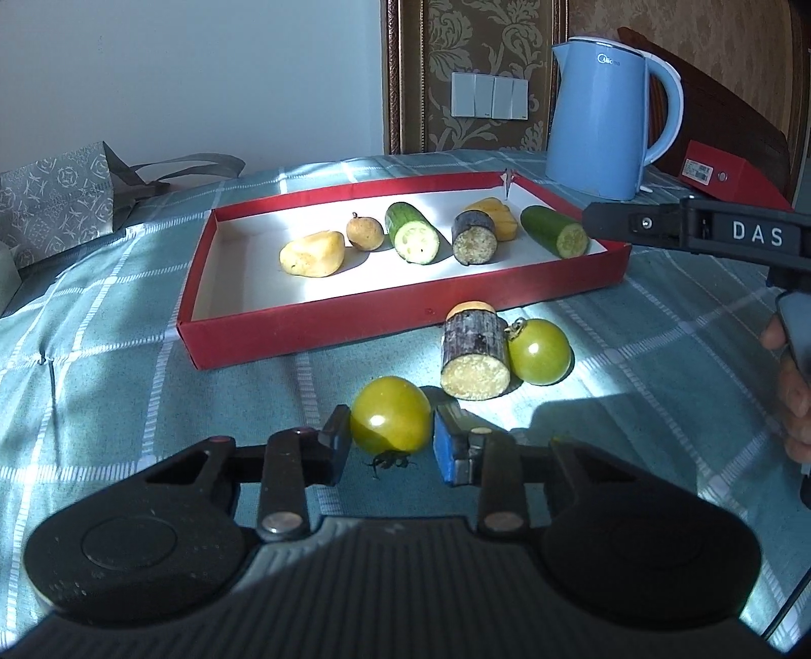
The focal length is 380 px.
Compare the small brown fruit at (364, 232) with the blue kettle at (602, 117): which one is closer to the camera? small brown fruit
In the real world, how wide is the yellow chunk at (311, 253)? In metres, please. 0.031
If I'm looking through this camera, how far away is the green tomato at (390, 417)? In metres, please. 0.131
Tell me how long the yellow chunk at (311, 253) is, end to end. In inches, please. 1.9
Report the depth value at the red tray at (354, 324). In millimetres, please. 205
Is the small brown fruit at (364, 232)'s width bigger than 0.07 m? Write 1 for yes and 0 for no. 0
